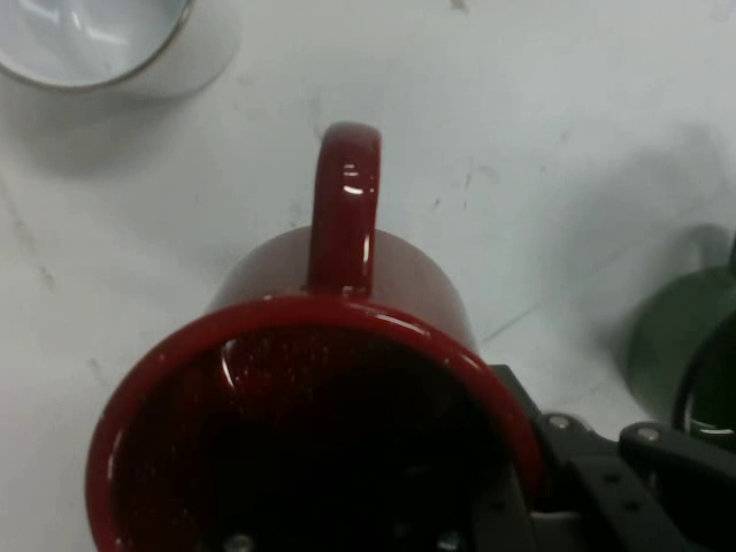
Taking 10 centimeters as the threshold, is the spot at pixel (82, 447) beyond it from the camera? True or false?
True.
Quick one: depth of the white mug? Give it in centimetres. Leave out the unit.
29.6
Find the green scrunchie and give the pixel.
Green scrunchie not visible.
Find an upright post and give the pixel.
Not in this picture.
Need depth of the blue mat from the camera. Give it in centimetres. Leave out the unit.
Not found.
